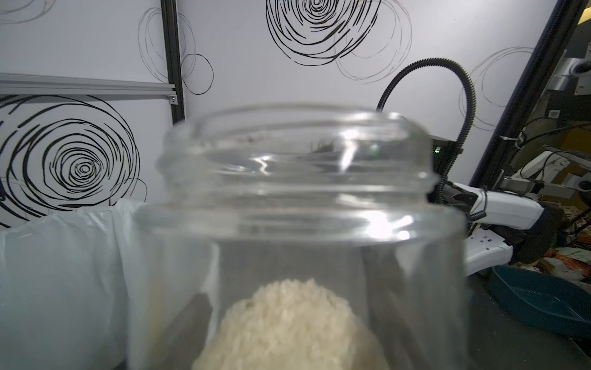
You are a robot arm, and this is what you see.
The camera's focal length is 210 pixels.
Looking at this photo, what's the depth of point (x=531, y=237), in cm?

Around 41.8 cm.

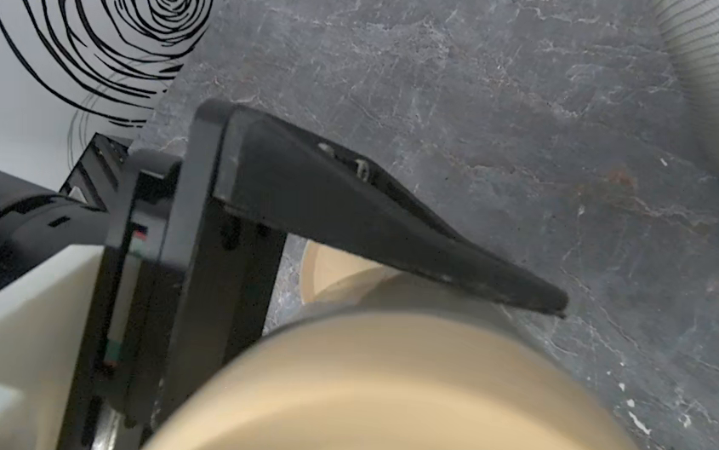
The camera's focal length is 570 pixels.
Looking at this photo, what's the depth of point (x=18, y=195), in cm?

Around 18.6 cm.

